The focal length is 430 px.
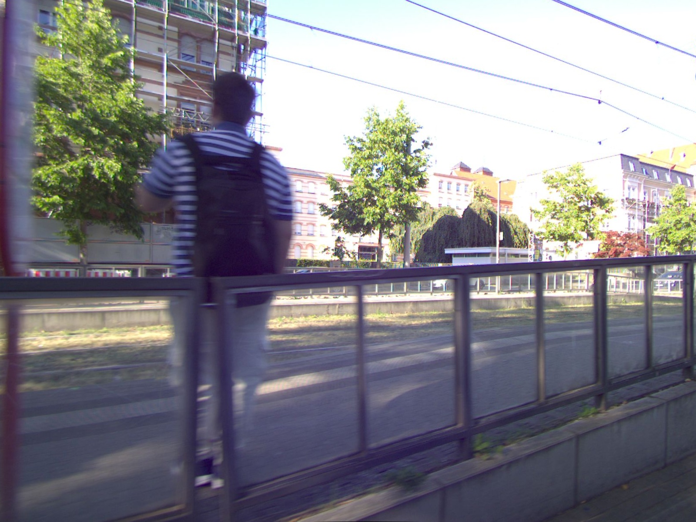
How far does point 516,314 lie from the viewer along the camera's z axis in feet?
37.3

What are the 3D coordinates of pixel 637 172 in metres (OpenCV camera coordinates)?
(43.86, -12.75, 62.66)

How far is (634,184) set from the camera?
206ft

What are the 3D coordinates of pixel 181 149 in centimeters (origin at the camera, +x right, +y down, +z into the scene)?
(-63, -41, 167)

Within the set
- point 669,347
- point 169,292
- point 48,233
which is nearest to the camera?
point 169,292

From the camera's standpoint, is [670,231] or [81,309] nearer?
[81,309]

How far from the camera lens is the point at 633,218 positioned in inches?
2463

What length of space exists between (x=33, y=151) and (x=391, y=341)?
22.2 metres

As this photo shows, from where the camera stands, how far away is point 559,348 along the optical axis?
412cm

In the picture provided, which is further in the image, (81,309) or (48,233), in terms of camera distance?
(48,233)

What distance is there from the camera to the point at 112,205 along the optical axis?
19.1 metres

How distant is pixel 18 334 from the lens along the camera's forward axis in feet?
25.2

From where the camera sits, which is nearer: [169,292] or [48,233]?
[169,292]

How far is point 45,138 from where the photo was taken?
1719cm

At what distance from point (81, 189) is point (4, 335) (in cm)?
1237

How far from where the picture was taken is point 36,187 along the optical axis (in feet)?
56.4

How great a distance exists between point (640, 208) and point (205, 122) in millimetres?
78438

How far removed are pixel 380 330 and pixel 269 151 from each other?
702cm

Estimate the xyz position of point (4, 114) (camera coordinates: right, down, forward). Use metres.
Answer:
(-1.35, -0.55, 1.76)

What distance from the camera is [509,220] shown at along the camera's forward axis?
50497mm

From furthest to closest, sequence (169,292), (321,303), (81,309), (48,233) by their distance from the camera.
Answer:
1. (48,233)
2. (81,309)
3. (321,303)
4. (169,292)

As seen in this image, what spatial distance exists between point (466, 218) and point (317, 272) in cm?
4689

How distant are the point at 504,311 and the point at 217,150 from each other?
11654 mm
